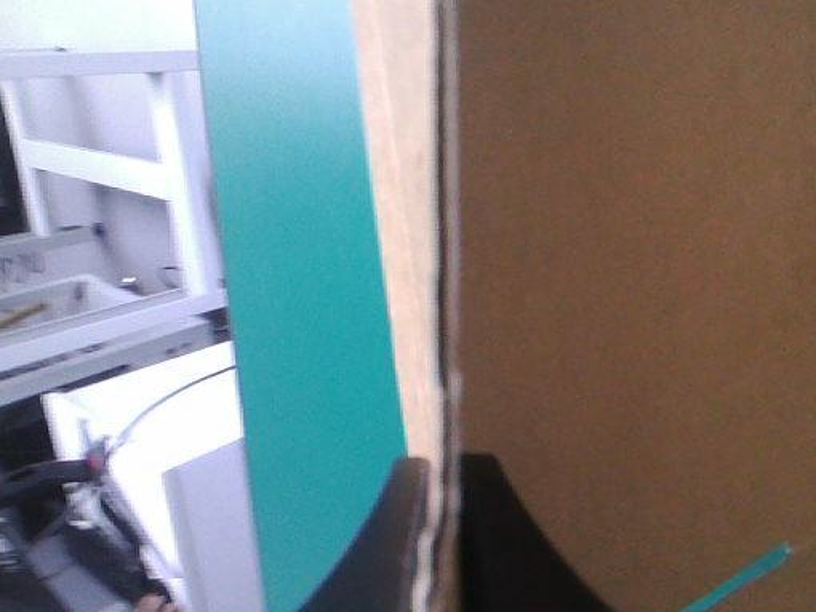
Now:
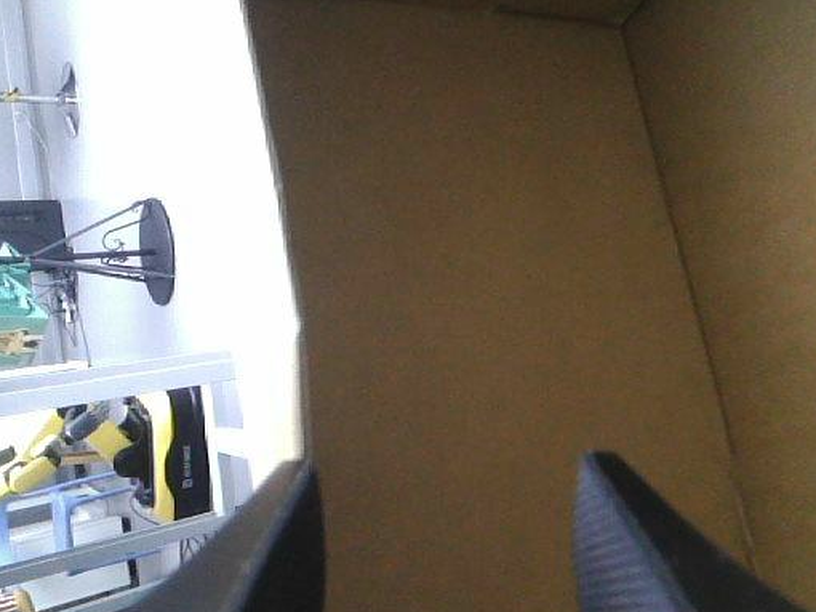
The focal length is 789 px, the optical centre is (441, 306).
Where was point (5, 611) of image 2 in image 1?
out of view
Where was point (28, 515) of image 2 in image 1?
out of view
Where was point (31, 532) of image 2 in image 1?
out of view
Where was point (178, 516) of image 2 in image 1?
out of view
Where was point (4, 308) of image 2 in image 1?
out of view
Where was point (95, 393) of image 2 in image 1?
out of view
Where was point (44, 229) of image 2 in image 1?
out of view
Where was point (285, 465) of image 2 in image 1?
on the gripper
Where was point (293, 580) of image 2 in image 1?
on the gripper
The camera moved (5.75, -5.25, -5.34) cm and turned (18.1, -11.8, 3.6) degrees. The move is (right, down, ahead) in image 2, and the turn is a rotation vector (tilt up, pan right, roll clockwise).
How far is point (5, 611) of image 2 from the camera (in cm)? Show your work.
Match in image 1: out of view, so can't triangulate
Estimated depth ≈ 276.9 cm
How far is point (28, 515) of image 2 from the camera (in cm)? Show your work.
Match in image 1: out of view, so can't triangulate
Estimated depth ≈ 360.6 cm
